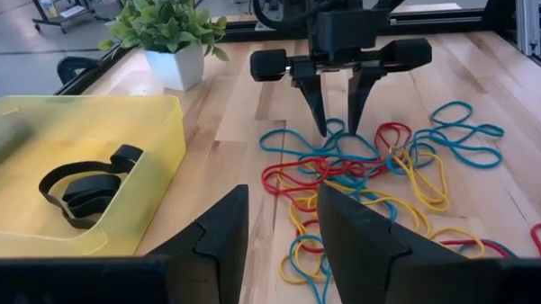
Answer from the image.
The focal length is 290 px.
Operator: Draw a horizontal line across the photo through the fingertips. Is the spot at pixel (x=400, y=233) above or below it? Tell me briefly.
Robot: In the photo, the spot at pixel (x=400, y=233) is below the fingertips.
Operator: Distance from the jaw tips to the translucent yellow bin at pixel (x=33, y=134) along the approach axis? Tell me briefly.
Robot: 277 mm or so.
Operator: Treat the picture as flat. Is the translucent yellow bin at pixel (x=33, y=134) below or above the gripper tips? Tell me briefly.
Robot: The translucent yellow bin at pixel (x=33, y=134) appears above the gripper tips in the picture.
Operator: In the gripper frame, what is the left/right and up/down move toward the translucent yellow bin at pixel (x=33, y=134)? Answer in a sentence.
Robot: The gripper should go 316 mm left and 63 mm down.
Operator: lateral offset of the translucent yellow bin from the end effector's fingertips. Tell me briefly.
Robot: 316 mm left, approximately.
